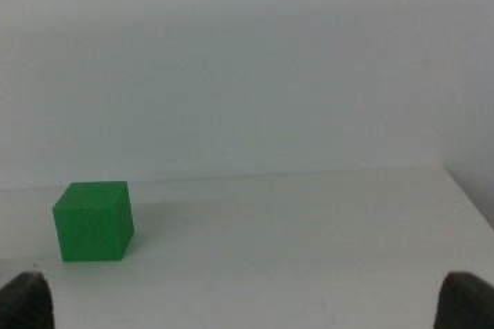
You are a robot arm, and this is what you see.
Q1. If the gripper sweeps from the far right of the camera view to the far left, does it pass the green cube at pixel (x=92, y=209) after or before passing its current position?
A1. After

Q2. Would a small pan to the left move the green cube at pixel (x=92, y=209) closer to the edge of the picture?
A2. No

